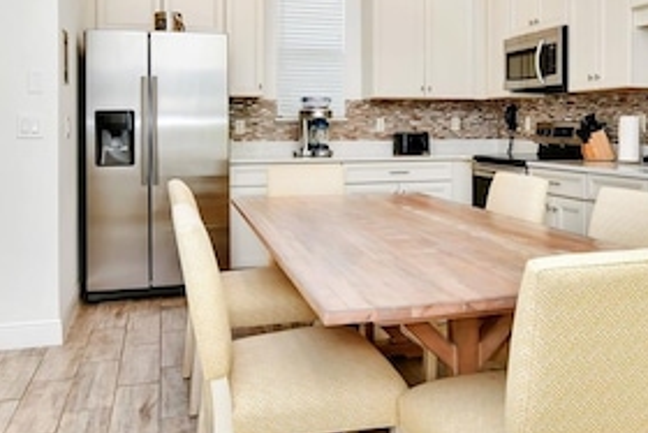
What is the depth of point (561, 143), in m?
4.504
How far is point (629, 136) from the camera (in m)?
3.916
